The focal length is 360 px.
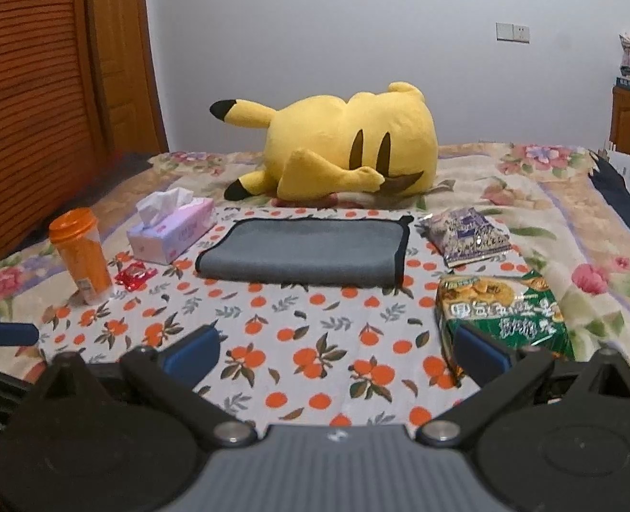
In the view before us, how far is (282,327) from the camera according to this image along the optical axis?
1.344ft

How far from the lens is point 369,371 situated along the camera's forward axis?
339 millimetres

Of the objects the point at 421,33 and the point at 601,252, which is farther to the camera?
the point at 421,33

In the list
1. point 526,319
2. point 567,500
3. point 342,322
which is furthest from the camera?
point 342,322

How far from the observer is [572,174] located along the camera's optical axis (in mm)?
744

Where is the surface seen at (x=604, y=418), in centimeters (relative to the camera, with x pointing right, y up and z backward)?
(5.5, -3.2, -4.6)

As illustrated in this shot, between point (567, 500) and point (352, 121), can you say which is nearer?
point (567, 500)

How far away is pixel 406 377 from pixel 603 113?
1884 millimetres

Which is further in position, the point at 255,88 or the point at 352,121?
the point at 255,88

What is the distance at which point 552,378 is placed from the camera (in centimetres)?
7.5

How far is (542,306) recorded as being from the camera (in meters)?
0.329

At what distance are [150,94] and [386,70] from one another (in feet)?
4.451

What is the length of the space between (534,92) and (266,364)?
5.763 ft

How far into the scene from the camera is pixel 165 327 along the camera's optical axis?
0.424 meters

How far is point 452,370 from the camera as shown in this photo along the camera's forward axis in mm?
321

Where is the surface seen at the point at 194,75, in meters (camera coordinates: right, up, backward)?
(-0.712, 1.029, -1.785)

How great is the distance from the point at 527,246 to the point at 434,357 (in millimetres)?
309

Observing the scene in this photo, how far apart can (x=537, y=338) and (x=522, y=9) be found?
1.699m

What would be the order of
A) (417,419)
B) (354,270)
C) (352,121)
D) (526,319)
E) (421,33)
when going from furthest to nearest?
(421,33) → (352,121) → (354,270) → (526,319) → (417,419)

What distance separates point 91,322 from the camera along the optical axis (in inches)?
17.34

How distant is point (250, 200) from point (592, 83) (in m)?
1.742

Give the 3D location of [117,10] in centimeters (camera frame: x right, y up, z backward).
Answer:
(-112.0, 132.6, -137.6)

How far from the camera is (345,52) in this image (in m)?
1.534
